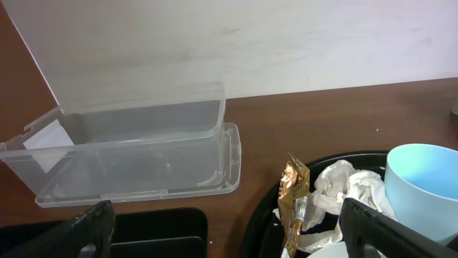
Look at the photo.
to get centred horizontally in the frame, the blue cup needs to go left.
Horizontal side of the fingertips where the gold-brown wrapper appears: right
